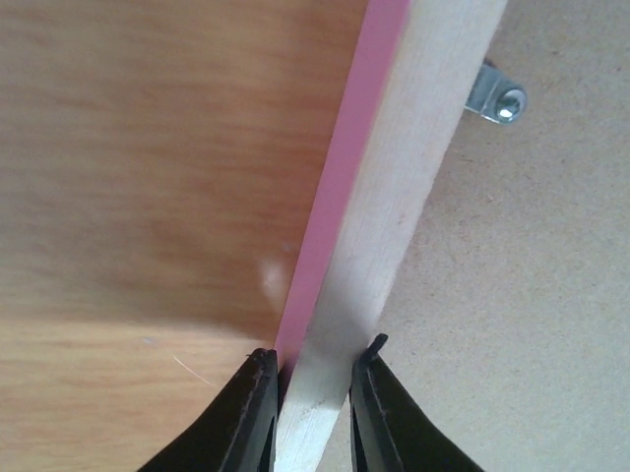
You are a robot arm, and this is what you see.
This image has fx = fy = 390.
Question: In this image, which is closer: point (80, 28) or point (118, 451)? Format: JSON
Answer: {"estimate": "point (80, 28)"}

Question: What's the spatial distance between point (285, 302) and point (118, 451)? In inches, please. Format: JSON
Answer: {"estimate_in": 2.9}

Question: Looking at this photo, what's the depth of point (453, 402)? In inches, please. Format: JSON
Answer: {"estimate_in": 5.2}

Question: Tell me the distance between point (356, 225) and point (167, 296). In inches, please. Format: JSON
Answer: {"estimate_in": 2.0}

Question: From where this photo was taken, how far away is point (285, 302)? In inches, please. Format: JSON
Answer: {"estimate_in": 3.9}

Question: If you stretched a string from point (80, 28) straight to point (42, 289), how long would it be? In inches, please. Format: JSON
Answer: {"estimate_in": 2.2}

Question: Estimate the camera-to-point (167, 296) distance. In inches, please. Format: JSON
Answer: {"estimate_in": 3.6}

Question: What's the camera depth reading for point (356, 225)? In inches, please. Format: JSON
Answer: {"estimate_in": 2.8}

